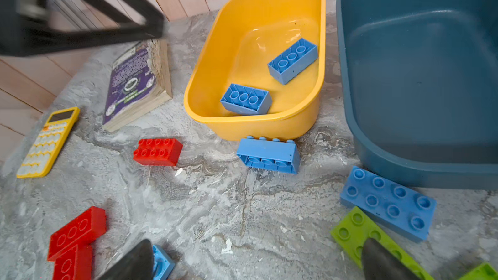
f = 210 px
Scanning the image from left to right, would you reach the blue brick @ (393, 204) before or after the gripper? after
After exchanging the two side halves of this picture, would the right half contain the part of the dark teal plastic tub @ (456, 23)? no
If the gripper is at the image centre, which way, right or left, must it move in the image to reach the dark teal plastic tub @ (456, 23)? right
